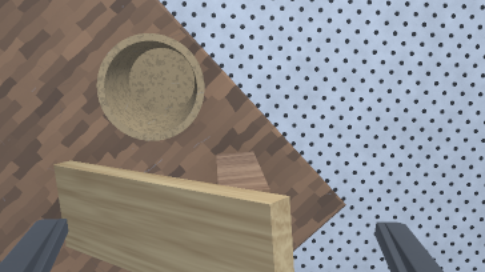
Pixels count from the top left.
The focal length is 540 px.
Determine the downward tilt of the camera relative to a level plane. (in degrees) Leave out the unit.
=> 81
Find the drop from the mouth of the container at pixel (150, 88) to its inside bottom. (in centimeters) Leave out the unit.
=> 8.5
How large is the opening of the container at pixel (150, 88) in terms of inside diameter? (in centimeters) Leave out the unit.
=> 6.1
